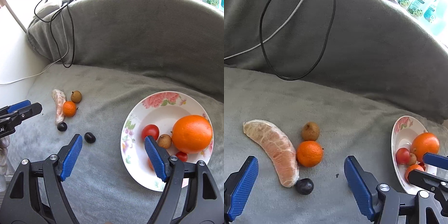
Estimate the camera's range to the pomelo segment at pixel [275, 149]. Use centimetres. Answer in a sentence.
From the viewpoint of this photo, the pomelo segment at pixel [275, 149] is 18.1 cm away.
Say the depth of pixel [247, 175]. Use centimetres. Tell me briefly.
Pixel [247, 175] sits 7.8 cm from the camera.
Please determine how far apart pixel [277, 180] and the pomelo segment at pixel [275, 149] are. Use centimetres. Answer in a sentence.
The distance of pixel [277, 180] from the pomelo segment at pixel [275, 149] is about 4.3 cm.
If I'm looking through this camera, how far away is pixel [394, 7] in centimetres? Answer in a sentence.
The distance between the camera and pixel [394, 7] comes out to 18.3 cm.
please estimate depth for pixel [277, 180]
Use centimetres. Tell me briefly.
Pixel [277, 180] is at a depth of 17.3 cm.
